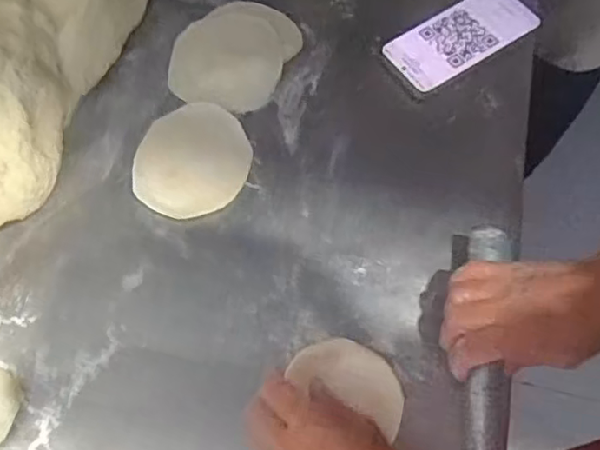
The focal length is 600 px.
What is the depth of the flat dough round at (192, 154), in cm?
56.3
